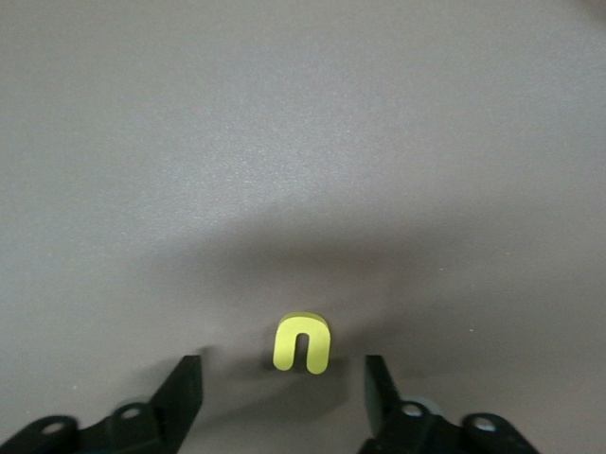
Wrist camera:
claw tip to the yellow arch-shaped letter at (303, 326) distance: 2.5 centimetres
